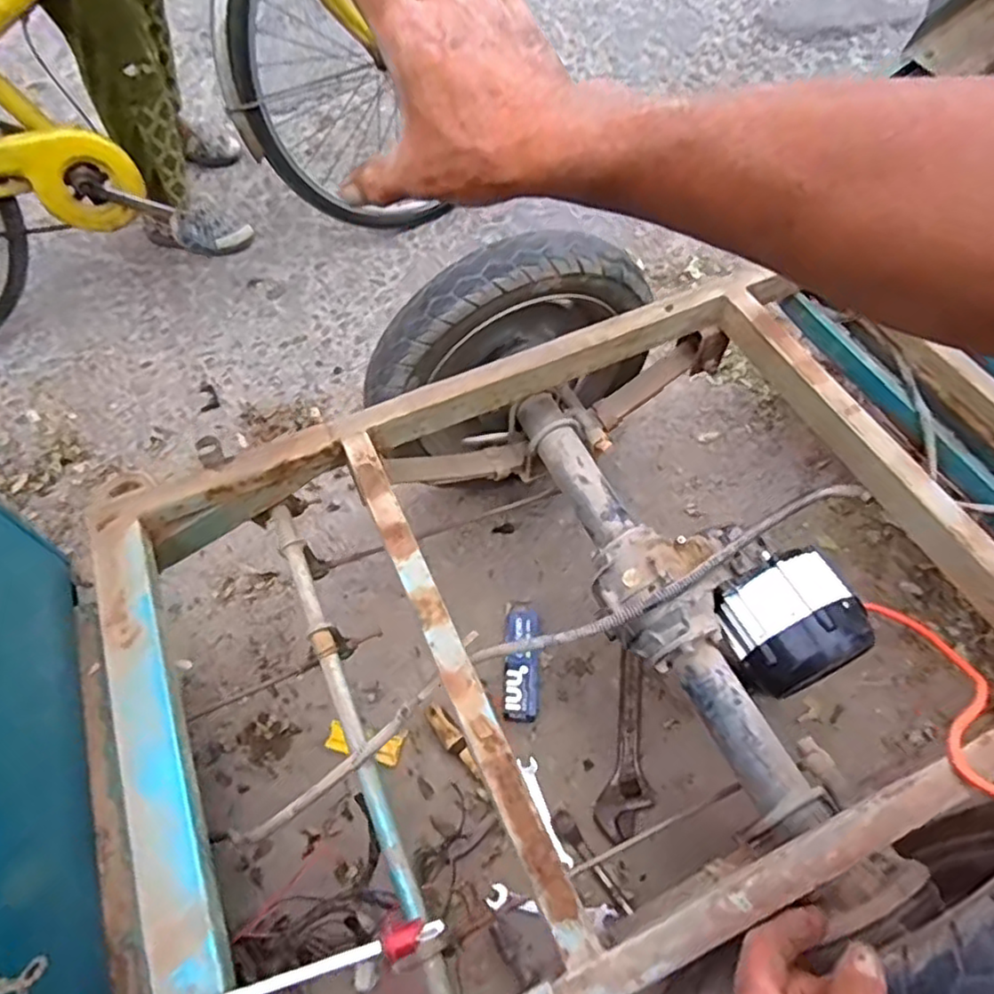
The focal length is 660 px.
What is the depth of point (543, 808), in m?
0.838
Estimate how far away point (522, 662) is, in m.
0.916
